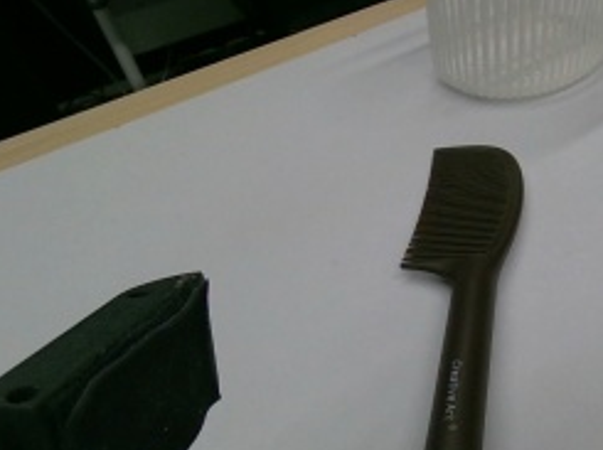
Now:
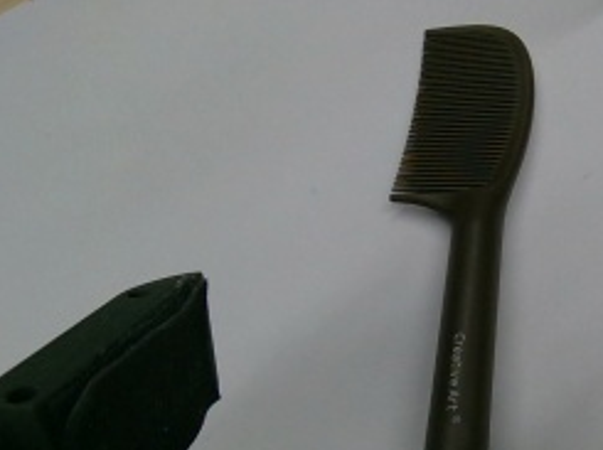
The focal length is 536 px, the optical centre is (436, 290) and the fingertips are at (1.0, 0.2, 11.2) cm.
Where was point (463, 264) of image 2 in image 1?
[462, 310]
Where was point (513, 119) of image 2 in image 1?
[506, 206]
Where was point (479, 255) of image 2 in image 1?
[476, 303]
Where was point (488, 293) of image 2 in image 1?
[483, 332]
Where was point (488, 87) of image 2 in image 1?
[484, 185]
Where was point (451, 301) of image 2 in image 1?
[450, 338]
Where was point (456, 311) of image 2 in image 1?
[455, 343]
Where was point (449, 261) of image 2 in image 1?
[449, 312]
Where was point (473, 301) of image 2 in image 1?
[470, 336]
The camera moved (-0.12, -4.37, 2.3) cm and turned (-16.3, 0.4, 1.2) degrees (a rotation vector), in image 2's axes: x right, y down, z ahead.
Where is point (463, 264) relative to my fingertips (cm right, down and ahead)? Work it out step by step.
Same point in image 1: (462, 310)
Lens distortion: small
Without the rotation = (462, 310) rotated by (16.3, -0.4, -1.2) degrees = (458, 154)
Shift in y = 154 − 264 = -110 px
Pixels from centre = 154 − 290 = -136 px
Depth = (focal length × move down − pixels from centre × move ahead) ÷ shift = (536 × (-4.37) − (-136) × 2.3) ÷ (-110) = (-2342.32 − (-312.8)) ÷ (-110) = -2029.52 ÷ (-110) = 18.5 cm
Right of the camera = (x − centre x) × depth ÷ focal length = (463 − 436) × 18.5 ÷ 536 = 0.9 cm
Down from the camera = (y − centre y) × depth ÷ focal length = (264 − 290) × 18.5 ÷ 536 = -0.9 cm
From the fingertips = (right, down, depth) − fingertips = (0.9, -0.9, 18.5) − (1.0, 0.2, 11.2) = (-0.1, -1.1, 7.3) cm
Would the fingertips close on that exact spot? no
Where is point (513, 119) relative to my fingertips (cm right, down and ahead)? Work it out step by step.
Same point in image 1: (506, 206)
Lens distortion: small
Without the rotation = (506, 206) rotated by (16.3, -0.4, -1.2) degrees = (505, 36)
Shift in y = 36 − 119 = -83 px
Pixels from centre = 36 − 290 = -254 px
Depth = (focal length × move down − pixels from centre × move ahead) ÷ shift = (536 × (-4.37) − (-254) × 2.3) ÷ (-83) = (-2342.32 − (-584.2)) ÷ (-83) = -1758.12 ÷ (-83) = 21.2 cm
Right of the camera = (x − centre x) × depth ÷ focal length = (513 − 436) × 21.2 ÷ 536 = 3.0 cm
Down from the camera = (y − centre y) × depth ÷ focal length = (119 − 290) × 21.2 ÷ 536 = -6.8 cm
From the fingertips = (right, down, depth) − fingertips = (3.0, -6.8, 21.2) − (1.0, 0.2, 11.2) = (2.0, -7.0, 10.0) cm
Would the fingertips close on that exact spot? no
